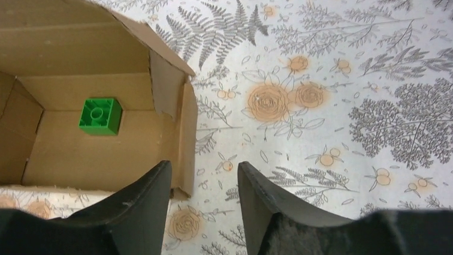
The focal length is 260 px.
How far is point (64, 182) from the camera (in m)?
0.258
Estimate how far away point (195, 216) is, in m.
0.230
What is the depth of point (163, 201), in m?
0.119
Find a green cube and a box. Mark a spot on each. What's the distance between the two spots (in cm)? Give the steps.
Green cube: pixel (101, 112), depth: about 26.0 cm
Box: pixel (47, 51), depth: about 18.1 cm
Difference in the image plane: about 3.6 cm
Depth difference = 26.0 - 18.1 = 7.9 cm
Total distance = sqrt(difference in the image plane^2 + depth difference^2) = sqrt(3.6^2 + 7.9^2) = 8.7 cm
